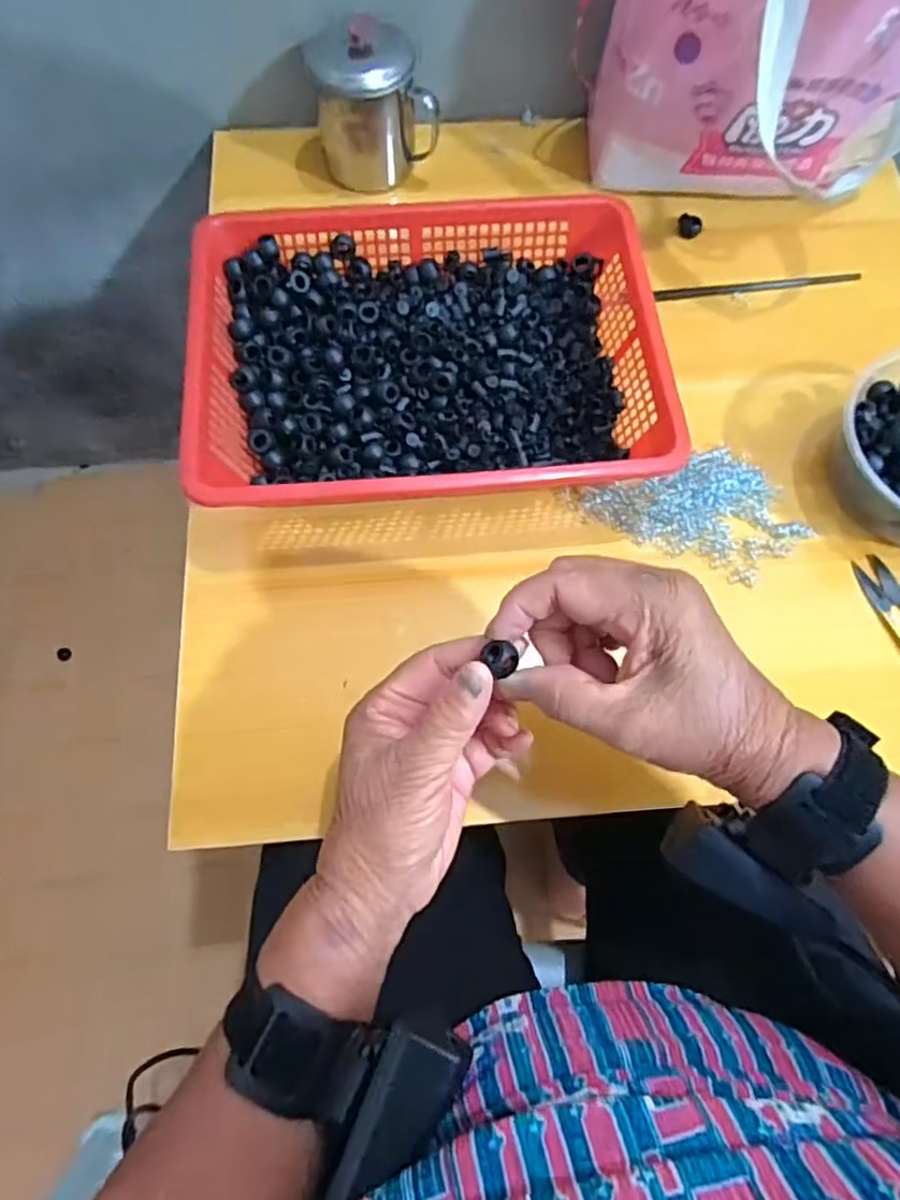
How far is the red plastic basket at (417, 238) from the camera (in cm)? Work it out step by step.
Edge pixels: (185, 366), (664, 337)
Physical span ≈ 33.0 cm
Apparent span = √((664 - 185)² + (366 - 337)²) = 480 px
Focal length ≈ 660 px
Distance = focal length · physical span / apparent span = 660 · 33.0 / 480 = 45.4 cm
